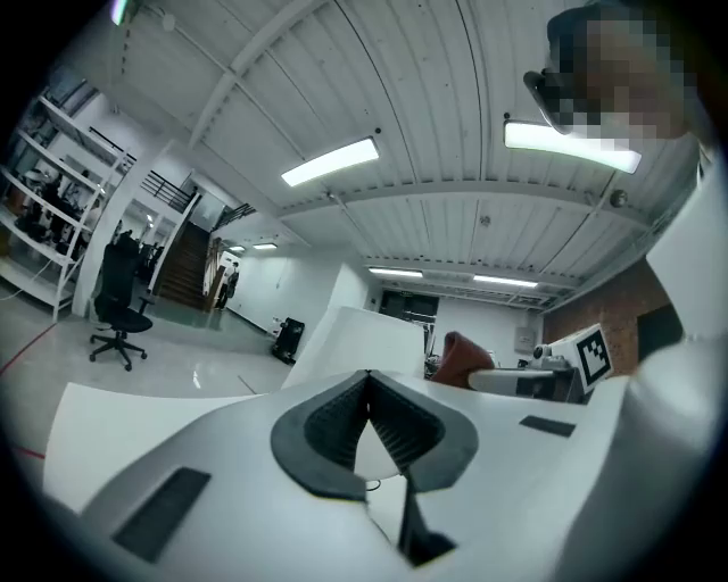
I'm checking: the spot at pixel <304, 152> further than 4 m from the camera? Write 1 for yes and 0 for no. 0
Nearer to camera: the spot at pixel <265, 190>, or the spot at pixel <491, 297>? the spot at pixel <265, 190>
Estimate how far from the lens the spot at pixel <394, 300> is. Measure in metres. The depth is 4.79 m.
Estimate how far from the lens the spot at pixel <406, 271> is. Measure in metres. Approximately 3.34 m.
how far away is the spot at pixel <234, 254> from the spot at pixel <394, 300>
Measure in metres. 5.16 m or so.
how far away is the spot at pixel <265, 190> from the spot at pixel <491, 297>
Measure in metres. Around 5.25 m.
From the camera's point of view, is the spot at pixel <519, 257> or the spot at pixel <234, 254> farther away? That's the spot at pixel <234, 254>.
